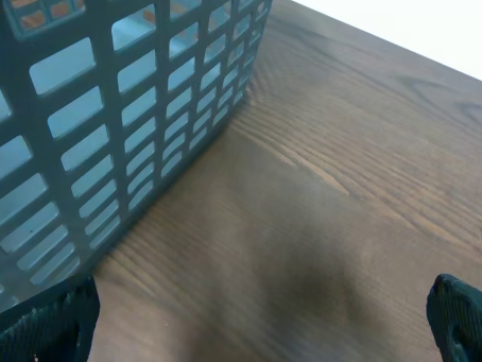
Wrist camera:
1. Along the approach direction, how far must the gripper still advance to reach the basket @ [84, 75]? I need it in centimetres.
Approx. 6.4 cm.
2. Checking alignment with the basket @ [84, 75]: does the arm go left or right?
Looks like left.
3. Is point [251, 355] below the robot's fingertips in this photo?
Yes.
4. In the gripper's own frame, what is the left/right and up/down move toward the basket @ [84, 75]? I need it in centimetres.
Move the gripper 6.7 cm left and 4.7 cm up.
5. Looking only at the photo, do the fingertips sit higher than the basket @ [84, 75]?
No.
